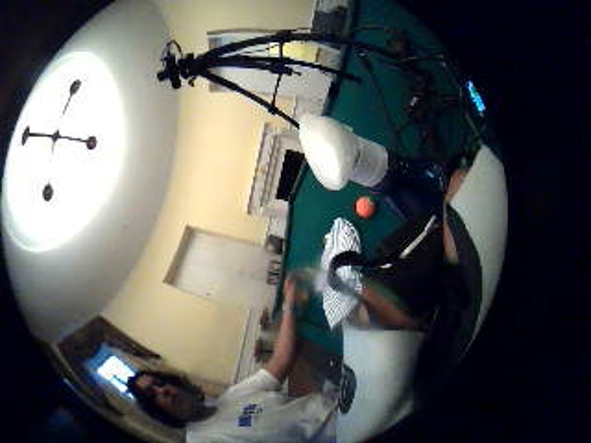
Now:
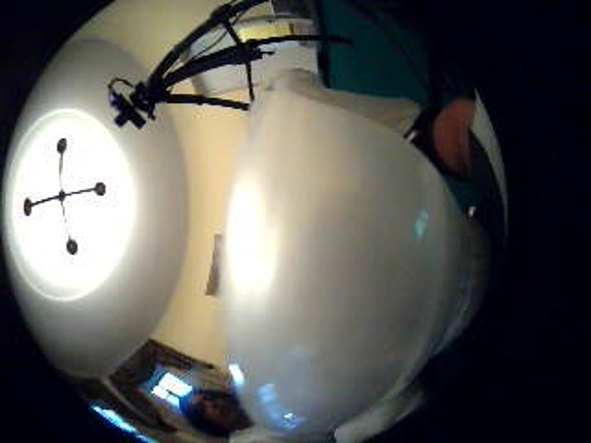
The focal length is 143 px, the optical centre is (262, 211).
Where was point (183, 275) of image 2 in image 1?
[145, 258]
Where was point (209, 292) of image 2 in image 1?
[168, 281]
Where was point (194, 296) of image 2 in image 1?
[151, 281]
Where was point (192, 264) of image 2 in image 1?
[157, 250]
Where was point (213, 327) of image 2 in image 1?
[165, 317]
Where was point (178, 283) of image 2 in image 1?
[138, 265]
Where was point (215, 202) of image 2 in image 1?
[196, 193]
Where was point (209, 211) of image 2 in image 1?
[188, 200]
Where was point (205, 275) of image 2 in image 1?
[168, 264]
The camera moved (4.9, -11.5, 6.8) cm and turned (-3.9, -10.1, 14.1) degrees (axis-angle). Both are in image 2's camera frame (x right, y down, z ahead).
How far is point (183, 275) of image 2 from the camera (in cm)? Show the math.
Match in image 1: (145, 258)
Lens distortion: too large to triangulate
Depth by eye ≈ 309.9 cm
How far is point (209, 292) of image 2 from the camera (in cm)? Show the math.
Match in image 1: (168, 281)
Lens distortion: too large to triangulate
Depth by eye ≈ 274.9 cm
